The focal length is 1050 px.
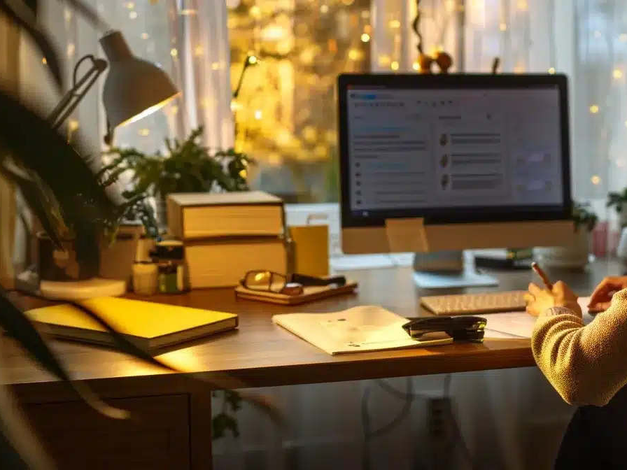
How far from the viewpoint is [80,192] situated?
0.92 ft

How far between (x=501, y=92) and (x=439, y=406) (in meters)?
0.97

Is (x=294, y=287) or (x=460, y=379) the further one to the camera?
(x=460, y=379)

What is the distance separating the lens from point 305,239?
2.22 meters

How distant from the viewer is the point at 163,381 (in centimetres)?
142

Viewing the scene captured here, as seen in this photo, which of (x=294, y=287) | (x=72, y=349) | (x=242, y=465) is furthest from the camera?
(x=242, y=465)

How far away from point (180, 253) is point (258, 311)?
0.99 ft

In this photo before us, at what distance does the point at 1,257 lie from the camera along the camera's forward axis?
14.5 inches

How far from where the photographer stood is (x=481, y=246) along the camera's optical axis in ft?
7.20

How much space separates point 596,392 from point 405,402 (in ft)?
5.51

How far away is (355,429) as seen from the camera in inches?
114

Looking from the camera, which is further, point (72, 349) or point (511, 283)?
point (511, 283)

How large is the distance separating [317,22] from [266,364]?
1.84 meters

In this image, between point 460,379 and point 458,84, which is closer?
point 458,84

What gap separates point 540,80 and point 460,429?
43.8 inches

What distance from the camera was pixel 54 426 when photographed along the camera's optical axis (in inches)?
58.5

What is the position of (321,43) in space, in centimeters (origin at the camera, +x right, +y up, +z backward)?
(2, 58, -315)

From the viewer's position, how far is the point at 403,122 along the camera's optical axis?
2167 mm

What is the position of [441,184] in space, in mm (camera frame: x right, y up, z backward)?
(266, 104, -2191)

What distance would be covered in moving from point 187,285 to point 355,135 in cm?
46

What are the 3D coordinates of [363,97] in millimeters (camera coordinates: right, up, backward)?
(102, 279, -2140)

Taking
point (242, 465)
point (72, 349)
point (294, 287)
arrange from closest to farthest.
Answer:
1. point (72, 349)
2. point (294, 287)
3. point (242, 465)

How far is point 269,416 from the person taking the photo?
0.38m
